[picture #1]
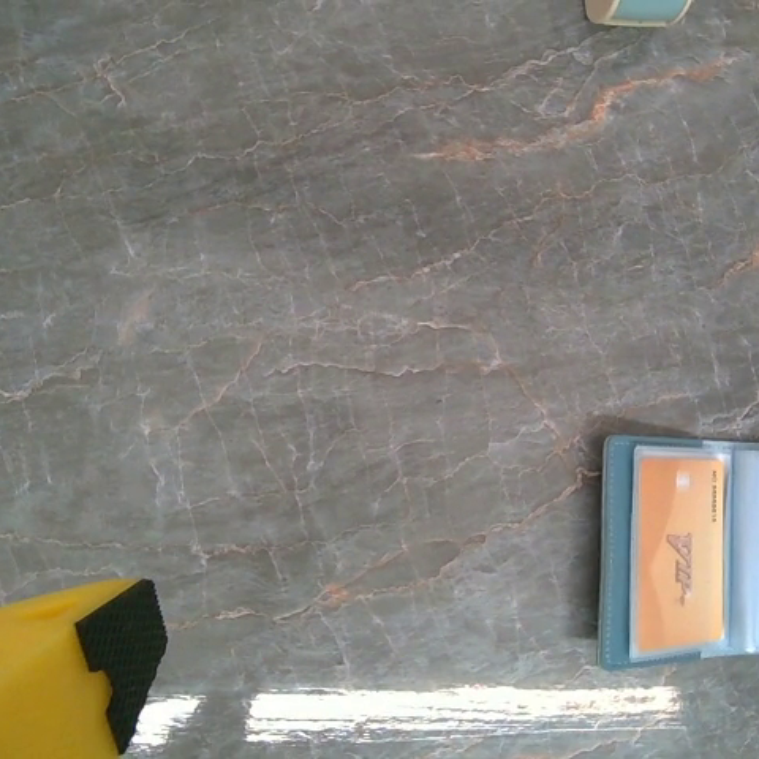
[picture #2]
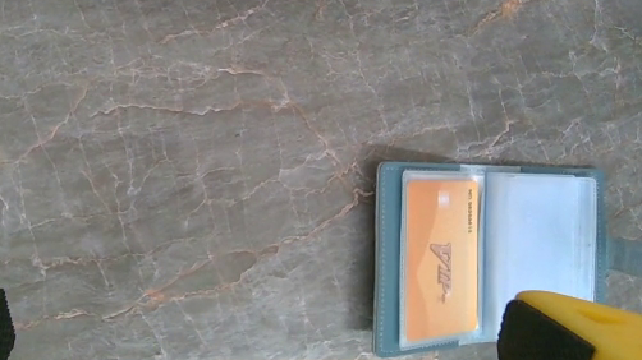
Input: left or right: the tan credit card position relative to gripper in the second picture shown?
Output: right
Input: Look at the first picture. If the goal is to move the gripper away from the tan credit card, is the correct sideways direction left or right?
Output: left
